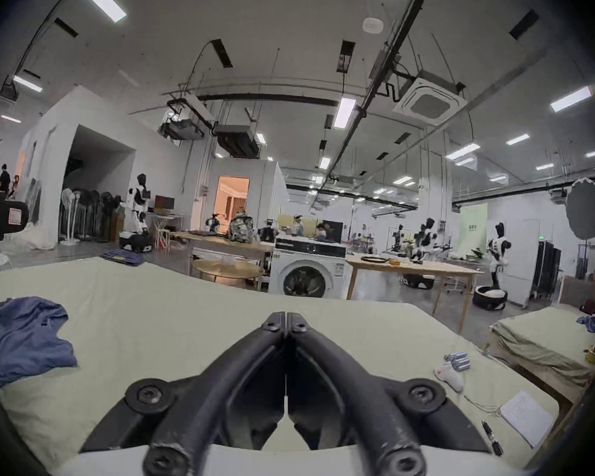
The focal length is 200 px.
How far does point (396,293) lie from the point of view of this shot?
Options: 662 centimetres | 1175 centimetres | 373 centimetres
373 centimetres
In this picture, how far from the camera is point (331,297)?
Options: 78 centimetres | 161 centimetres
161 centimetres
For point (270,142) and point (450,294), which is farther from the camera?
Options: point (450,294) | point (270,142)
point (270,142)
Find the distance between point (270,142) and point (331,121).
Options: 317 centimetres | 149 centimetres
317 centimetres
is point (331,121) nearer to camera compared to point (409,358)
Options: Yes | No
No
